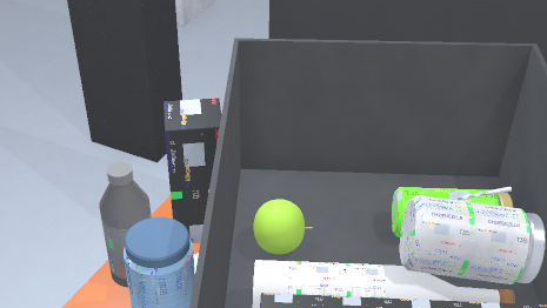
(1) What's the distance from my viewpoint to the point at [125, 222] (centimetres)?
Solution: 87.1
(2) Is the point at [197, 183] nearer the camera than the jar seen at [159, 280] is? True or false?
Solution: False.
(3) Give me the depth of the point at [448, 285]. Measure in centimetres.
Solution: 86.5
